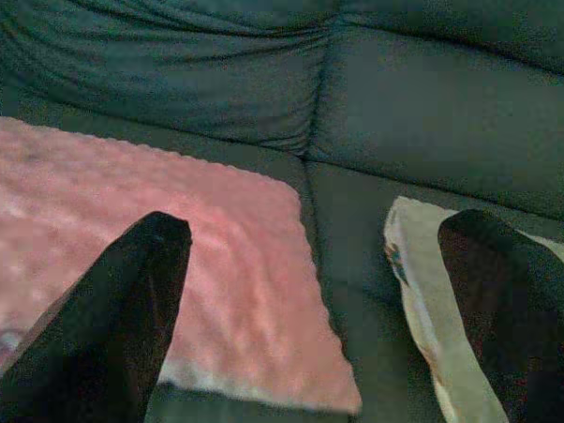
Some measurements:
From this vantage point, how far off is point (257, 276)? Depth: 9.4 inches.
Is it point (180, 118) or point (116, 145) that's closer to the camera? It looks like point (116, 145) is nearer.
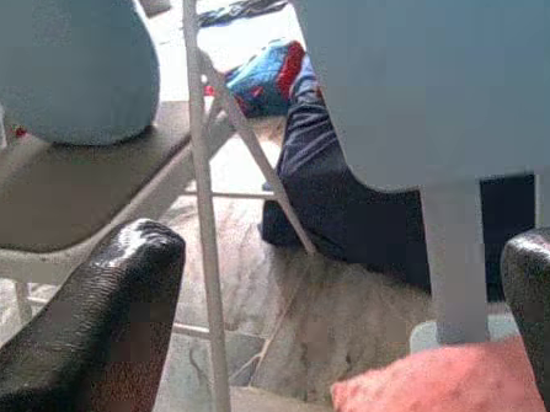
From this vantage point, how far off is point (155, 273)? Depth: 3.3 inches.
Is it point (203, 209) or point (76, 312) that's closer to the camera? It looks like point (76, 312) is nearer.
